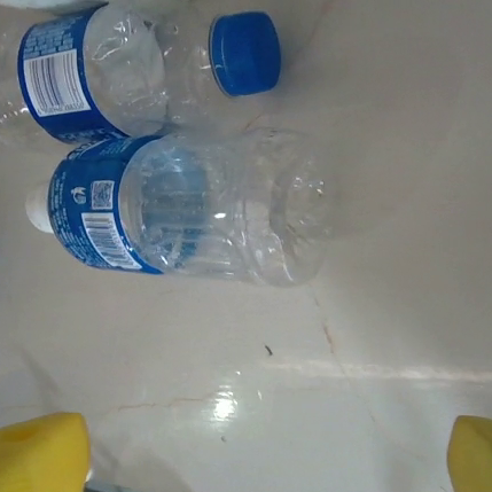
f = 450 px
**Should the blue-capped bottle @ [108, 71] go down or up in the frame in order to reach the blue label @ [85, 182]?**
Down

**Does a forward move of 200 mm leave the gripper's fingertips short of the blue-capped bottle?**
No

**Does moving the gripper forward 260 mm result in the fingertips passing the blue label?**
Yes

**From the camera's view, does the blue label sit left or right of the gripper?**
Left

